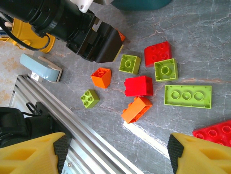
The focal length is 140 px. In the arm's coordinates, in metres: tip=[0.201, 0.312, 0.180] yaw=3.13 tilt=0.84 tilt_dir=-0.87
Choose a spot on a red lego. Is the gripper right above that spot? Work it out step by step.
Red lego: pixel (139, 86)
Spot straight below the gripper: (177, 119)
Gap right in the image ≈ -0.049 m
Gap up in the image ≈ 0.053 m
Image right, in the arm's axes = (cos(yaw), sin(yaw)) = (cos(3.13), sin(3.13)) = (-1.000, 0.012)
Image up, in the arm's axes = (-sin(yaw), cos(yaw)) = (-0.012, -1.000)
Move = gap right × image right + gap up × image up = -0.049 × (-1.000, 0.012) + 0.053 × (-0.012, -1.000) = (0.048, -0.054) m
Goal = tip + move = (0.201, 0.312) + (0.048, -0.054) = (0.249, 0.258) m
Distance to move = √(0.048² + (-0.054)²) = 0.072 m
Lined up (within 0.02 m)? 0.072 ≥ 0.02, so no
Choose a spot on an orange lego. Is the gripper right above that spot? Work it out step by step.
Orange lego: pixel (137, 109)
Spot straight below the gripper: (177, 119)
Gap right in the image ≈ -0.053 m
Gap up in the image ≈ 0.016 m
Image right, in the arm's axes = (cos(yaw), sin(yaw)) = (cos(3.13), sin(3.13)) = (-1.000, 0.012)
Image up, in the arm's axes = (-sin(yaw), cos(yaw)) = (-0.012, -1.000)
Move = gap right × image right + gap up × image up = -0.053 × (-1.000, 0.012) + 0.016 × (-0.012, -1.000) = (0.053, -0.017) m
Goal = tip + move = (0.201, 0.312) + (0.053, -0.017) = (0.254, 0.295) m
Distance to move = √(0.053² + (-0.017)²) = 0.056 m
Lined up (within 0.02 m)? 0.056 ≥ 0.02, so no
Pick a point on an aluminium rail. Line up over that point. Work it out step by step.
Aluminium rail: pixel (72, 126)
Spot straight below the gripper: (177, 119)
Gap right in the image ≈ -0.257 m
Gap up in the image ≈ -0.033 m
Image right, in the arm's axes = (cos(yaw), sin(yaw)) = (cos(3.13), sin(3.13)) = (-1.000, 0.012)
Image up, in the arm's axes = (-sin(yaw), cos(yaw)) = (-0.012, -1.000)
Move = gap right × image right + gap up × image up = -0.257 × (-1.000, 0.012) + (-0.033) × (-0.012, -1.000) = (0.257, 0.030) m
Goal = tip + move = (0.201, 0.312) + (0.257, 0.030) = (0.458, 0.342) m
Distance to move = √(0.257² + 0.030²) = 0.259 m
Already lined up (within 0.02 m)? 0.259 ≥ 0.02, so no
